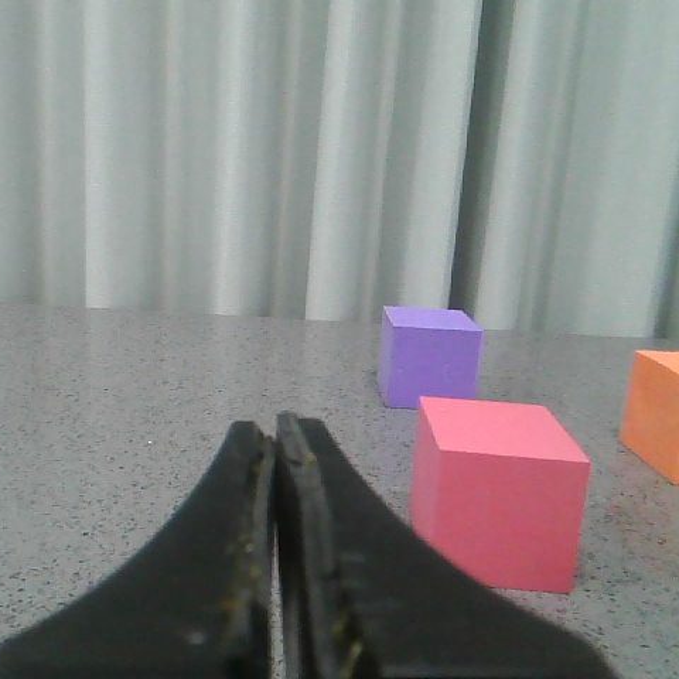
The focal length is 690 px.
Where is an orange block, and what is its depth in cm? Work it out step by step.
Location: (672, 425)
Opposite edges: (671, 351), (671, 480)
Size in the image = 480 - 351 = 129 px
True size ≈ 7.8 cm
Depth = focal length · true size / size in the image = 690 · 7.8 / 129 = 41.7 cm
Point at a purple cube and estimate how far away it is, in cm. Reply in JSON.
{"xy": [430, 347], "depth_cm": 47.8}
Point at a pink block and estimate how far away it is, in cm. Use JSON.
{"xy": [500, 470], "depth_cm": 28.4}
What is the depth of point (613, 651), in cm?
26.1
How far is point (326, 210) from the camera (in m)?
0.697
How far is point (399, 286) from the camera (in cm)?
72.9
